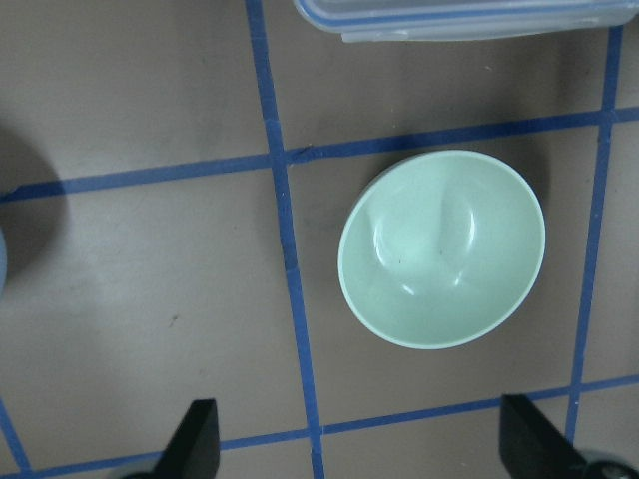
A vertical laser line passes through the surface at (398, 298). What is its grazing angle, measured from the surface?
28 degrees
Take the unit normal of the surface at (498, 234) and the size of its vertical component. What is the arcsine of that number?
31 degrees
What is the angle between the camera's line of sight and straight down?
22 degrees
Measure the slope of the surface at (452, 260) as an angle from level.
23 degrees
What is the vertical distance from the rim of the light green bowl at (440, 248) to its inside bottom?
5 centimetres
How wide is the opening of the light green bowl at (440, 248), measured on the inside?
13 centimetres
